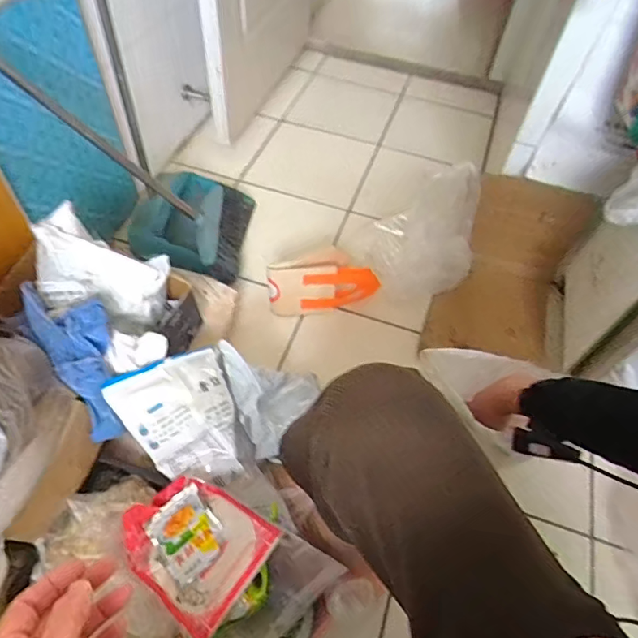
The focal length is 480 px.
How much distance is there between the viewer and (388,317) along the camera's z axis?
1.04m

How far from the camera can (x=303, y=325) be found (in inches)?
40.95

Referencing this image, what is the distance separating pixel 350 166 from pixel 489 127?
0.45 metres

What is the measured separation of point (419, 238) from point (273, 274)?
30.6 centimetres

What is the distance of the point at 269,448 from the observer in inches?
28.63

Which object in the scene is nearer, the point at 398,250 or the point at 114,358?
the point at 114,358

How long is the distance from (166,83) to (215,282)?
0.58 m

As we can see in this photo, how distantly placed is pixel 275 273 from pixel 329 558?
20.94 inches

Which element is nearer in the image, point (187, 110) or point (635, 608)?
point (635, 608)

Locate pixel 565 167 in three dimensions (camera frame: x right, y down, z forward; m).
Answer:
(0.465, -0.285, 0.914)

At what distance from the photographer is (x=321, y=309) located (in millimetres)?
1039

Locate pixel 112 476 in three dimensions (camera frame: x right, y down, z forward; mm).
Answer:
(-336, 255, 787)

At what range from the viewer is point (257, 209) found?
1216mm

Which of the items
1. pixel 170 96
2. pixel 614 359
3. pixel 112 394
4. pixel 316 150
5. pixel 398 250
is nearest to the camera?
pixel 112 394

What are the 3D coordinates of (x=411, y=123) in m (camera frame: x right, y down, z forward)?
(0.304, -0.645, 1.602)

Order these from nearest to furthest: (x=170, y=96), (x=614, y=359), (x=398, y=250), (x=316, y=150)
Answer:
(x=614, y=359) → (x=398, y=250) → (x=170, y=96) → (x=316, y=150)

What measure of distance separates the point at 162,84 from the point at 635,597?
1397 millimetres

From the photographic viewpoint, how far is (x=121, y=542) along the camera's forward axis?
698 mm

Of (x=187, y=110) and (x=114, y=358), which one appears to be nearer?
(x=114, y=358)

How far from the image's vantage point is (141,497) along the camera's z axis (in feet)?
2.45

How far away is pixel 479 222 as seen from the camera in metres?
1.15

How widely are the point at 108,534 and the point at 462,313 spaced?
789mm

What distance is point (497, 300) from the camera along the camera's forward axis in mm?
1056
